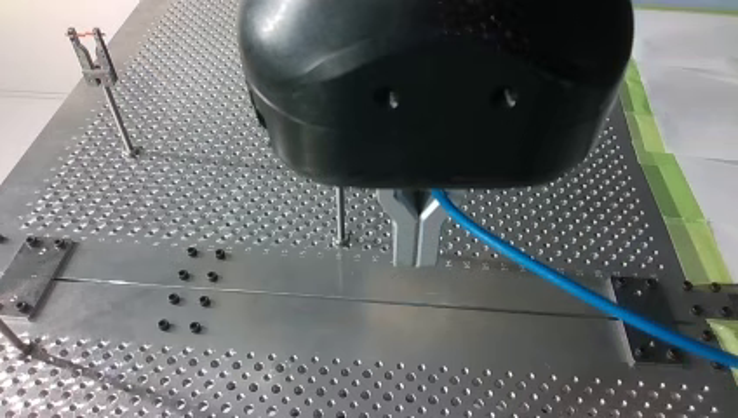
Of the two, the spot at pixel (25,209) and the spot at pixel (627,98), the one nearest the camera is the spot at pixel (25,209).
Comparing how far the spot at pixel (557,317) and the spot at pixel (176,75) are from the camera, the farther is the spot at pixel (176,75).
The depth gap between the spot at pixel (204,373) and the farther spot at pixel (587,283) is 3.1 in.
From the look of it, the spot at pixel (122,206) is 24.3 in from the camera.
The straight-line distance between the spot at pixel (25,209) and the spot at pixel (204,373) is 12.3 in.
